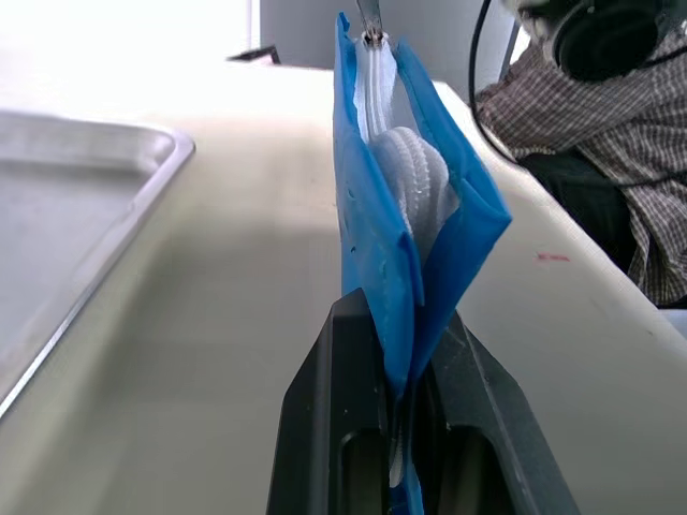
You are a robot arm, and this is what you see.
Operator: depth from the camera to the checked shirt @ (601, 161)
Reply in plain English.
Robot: Its depth is about 32.8 in.
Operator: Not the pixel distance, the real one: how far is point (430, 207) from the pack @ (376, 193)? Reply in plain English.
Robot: 0.4 in or so.
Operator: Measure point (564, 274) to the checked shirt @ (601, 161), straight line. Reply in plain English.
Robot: 29.3 in
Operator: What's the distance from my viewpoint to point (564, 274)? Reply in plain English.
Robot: Close to 9.2 in.
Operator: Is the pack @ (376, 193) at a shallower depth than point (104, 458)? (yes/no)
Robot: yes
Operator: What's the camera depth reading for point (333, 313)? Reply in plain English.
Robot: I'd say 3.0 in.
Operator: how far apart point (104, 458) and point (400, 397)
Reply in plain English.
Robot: I'd say 4.2 in.
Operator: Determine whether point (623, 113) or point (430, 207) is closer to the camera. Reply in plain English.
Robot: Point (430, 207) sits closer.
